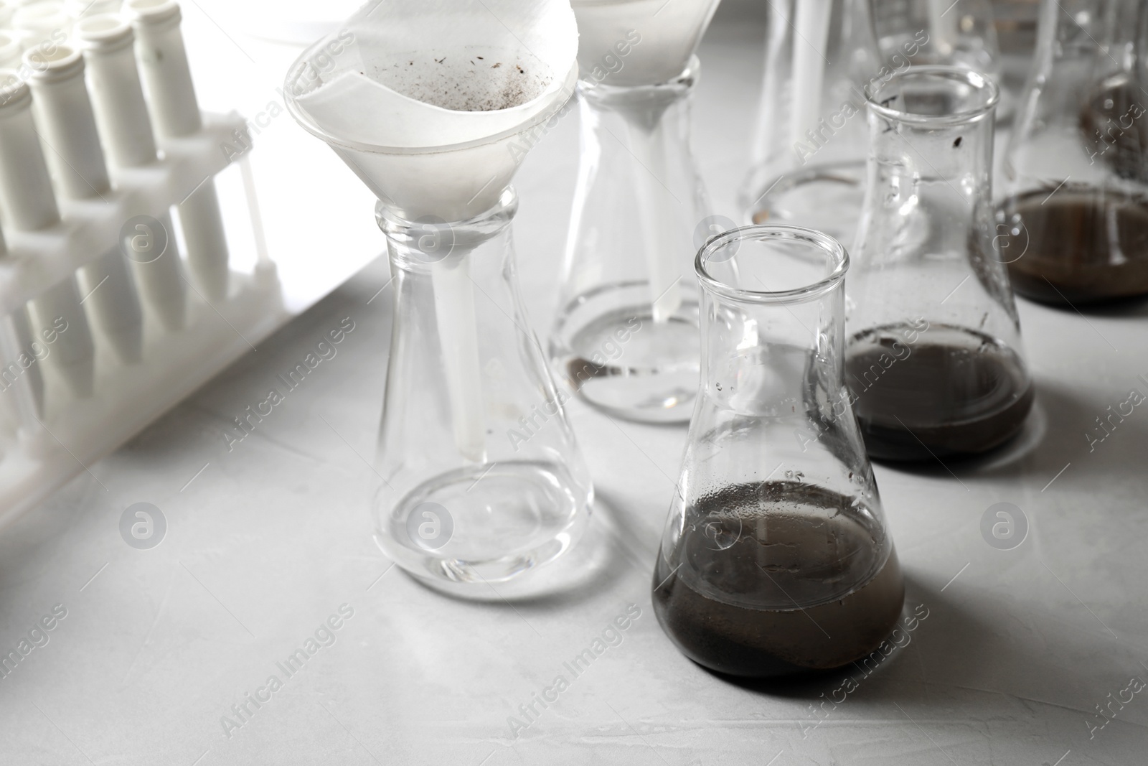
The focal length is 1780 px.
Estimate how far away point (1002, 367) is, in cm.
52.3
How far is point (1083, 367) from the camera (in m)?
0.573
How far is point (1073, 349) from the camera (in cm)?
58.2
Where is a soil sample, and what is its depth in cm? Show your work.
Location: (778, 580)
Endpoints: (654, 587), (899, 576)
Apparent span = √((899 − 654)² + (587 − 576)²) = 245 px
Actual span ≈ 6.3 cm
Depth = focal length × actual span ÷ apparent span = 1780 × 6.3 ÷ 245 = 45.8 cm
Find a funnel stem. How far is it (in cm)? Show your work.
Location: (460, 354)
Endpoints: (451, 258), (472, 459)
Apparent span = √((472 − 451)² + (459 − 258)²) = 202 px
Actual span ≈ 5.6 cm
Depth = focal length × actual span ÷ apparent span = 1780 × 5.6 ÷ 202 = 49.3 cm
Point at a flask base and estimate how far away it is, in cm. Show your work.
Location: (486, 524)
Endpoints: (380, 547), (591, 499)
Apparent span = √((591 − 380)² + (547 − 499)²) = 216 px
Actual span ≈ 6.3 cm
Depth = focal length × actual span ÷ apparent span = 1780 × 6.3 ÷ 216 = 51.9 cm
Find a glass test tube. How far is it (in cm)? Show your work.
Location: (84, 185)
Endpoints: (47, 49), (128, 362)
Apparent span = √((128 − 47)² + (362 − 49)²) = 323 px
Actual span ≈ 10.4 cm
Depth = focal length × actual span ÷ apparent span = 1780 × 10.4 ÷ 323 = 57.3 cm
